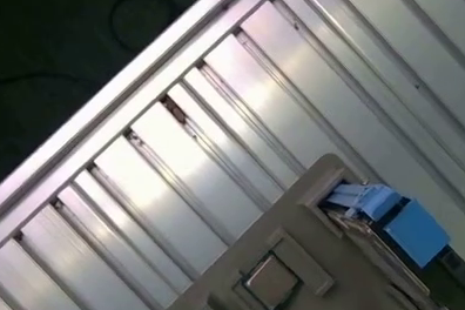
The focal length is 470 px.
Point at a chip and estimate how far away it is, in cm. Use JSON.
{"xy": [270, 278], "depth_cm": 35.9}
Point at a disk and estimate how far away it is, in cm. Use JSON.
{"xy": [408, 228], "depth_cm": 21.8}
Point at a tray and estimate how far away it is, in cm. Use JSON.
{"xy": [350, 305], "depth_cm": 36.9}
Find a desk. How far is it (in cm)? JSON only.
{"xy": [419, 46], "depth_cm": 38.0}
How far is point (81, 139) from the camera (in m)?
0.375
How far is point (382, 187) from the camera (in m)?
0.222
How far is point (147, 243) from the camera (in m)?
0.373
